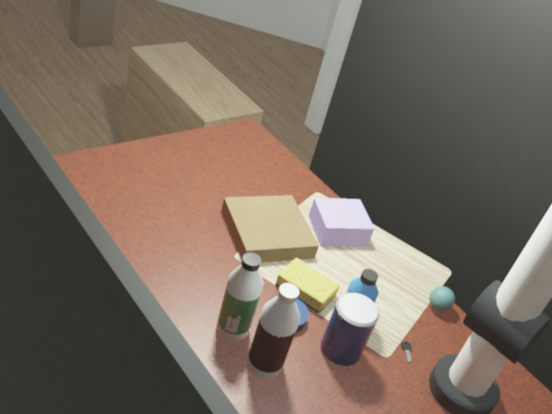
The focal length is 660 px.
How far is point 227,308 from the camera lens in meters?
1.08

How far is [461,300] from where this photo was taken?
1668 mm

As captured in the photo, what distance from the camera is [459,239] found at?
5.344 feet

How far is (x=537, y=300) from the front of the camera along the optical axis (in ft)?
3.13

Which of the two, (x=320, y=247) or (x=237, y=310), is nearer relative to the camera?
(x=237, y=310)

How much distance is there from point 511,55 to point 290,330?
2.656ft

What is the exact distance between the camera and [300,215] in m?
1.37

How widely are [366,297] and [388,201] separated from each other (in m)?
0.72

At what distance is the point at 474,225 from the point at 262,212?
560mm

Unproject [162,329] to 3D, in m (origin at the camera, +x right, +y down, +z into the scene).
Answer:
(-0.107, 0.116, 0.621)

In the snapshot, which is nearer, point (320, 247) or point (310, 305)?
point (310, 305)

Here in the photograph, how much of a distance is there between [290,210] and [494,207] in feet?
1.65

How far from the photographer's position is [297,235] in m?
1.31

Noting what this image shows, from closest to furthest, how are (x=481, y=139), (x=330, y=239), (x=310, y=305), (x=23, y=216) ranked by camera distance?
1. (x=23, y=216)
2. (x=310, y=305)
3. (x=330, y=239)
4. (x=481, y=139)

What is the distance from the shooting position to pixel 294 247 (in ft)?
4.21

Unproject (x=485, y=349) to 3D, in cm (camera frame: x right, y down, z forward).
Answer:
(32.9, 22.5, 103.1)

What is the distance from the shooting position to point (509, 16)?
4.550 ft
